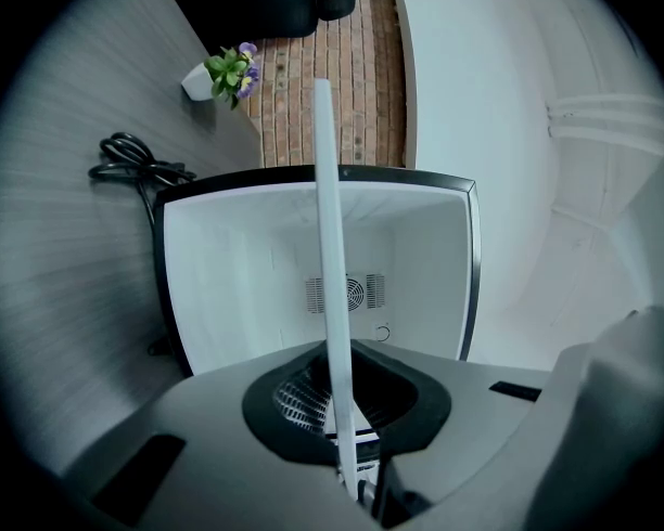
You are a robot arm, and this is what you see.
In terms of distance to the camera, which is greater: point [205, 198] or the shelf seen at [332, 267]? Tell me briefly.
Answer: The more distant is point [205, 198].
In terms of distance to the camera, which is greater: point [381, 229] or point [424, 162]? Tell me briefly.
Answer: The more distant is point [424, 162].
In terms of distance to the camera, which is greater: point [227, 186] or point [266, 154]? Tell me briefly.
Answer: The more distant is point [266, 154].
